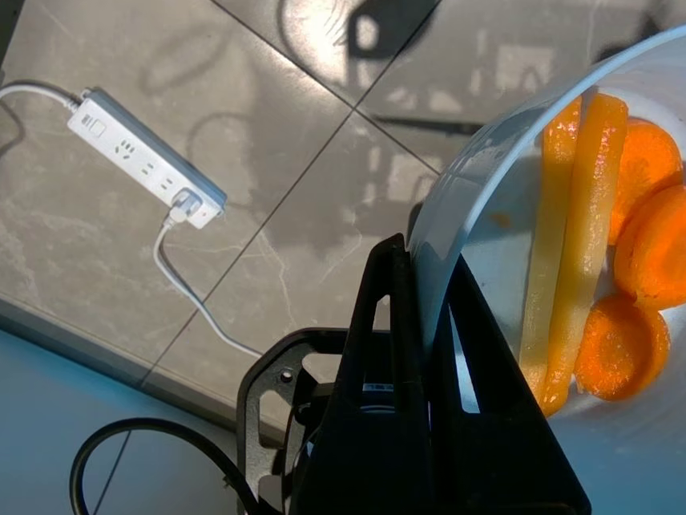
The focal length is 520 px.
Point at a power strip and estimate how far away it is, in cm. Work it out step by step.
Position in the image: (102, 123)
Edges: (133, 177), (162, 141)
Span in the image = sqrt((162 - 133)^2 + (177 - 141)^2) = 46 px
Physical span: about 6.1 cm
Distance = focal length * physical span / span in the image = 520 * 6.1 / 46 = 69.0 cm
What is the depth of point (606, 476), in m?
0.153
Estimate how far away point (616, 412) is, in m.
0.166
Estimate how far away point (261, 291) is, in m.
0.843
